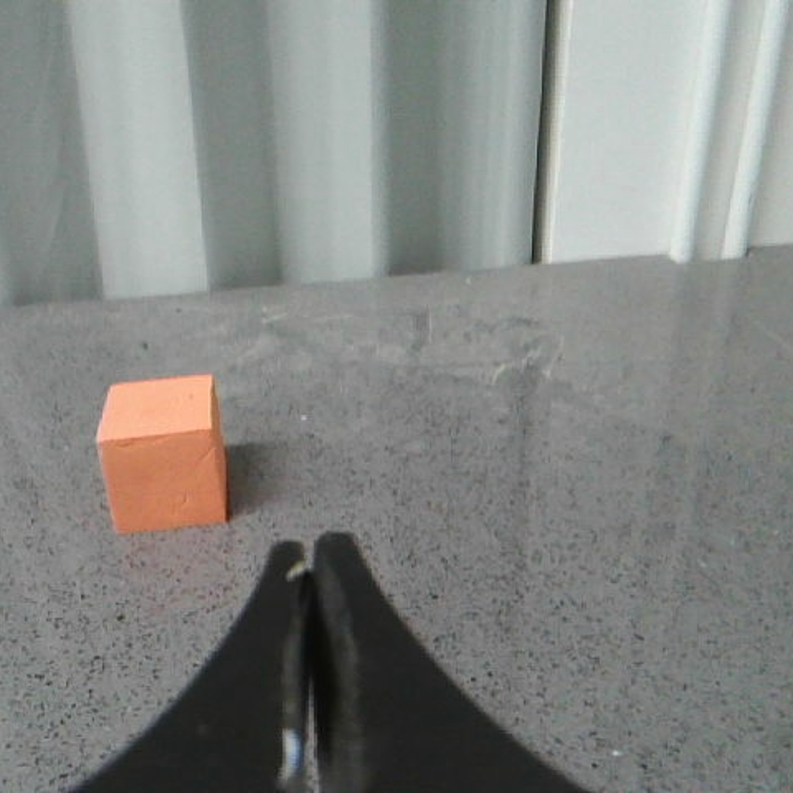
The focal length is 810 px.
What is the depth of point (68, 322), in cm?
70.0
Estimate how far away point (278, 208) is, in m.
0.73
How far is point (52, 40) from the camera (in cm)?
65.6
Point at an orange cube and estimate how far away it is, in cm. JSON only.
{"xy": [164, 448], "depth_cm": 41.8}
